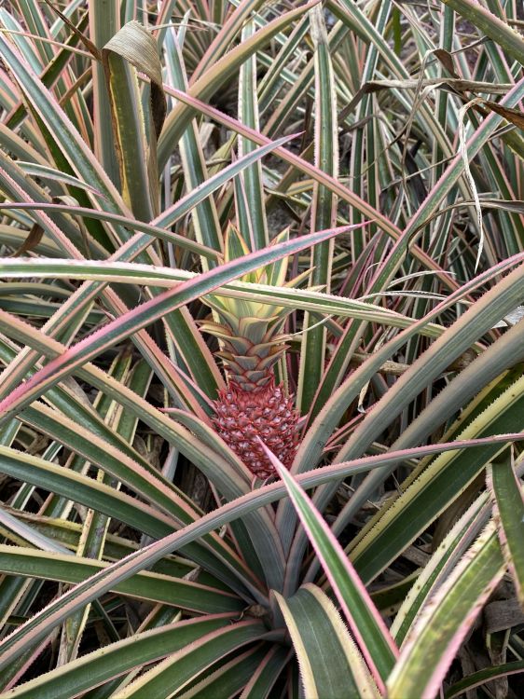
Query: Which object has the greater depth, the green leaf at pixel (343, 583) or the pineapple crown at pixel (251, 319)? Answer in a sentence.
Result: In this photo, of the green leaf at pixel (343, 583) and the pineapple crown at pixel (251, 319), the more distant one is the pineapple crown.
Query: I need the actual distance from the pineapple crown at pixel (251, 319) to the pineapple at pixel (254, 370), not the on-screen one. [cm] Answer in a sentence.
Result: A string stretched from the pineapple crown at pixel (251, 319) to the pineapple at pixel (254, 370) would measure 7.2 cm.
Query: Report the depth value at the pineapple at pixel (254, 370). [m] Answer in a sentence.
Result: The estimated depth of the pineapple at pixel (254, 370) from the camera is 0.920 m.
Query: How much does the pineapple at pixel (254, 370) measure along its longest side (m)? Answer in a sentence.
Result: Judging from the image, the pineapple at pixel (254, 370) is about 0.240 m long.
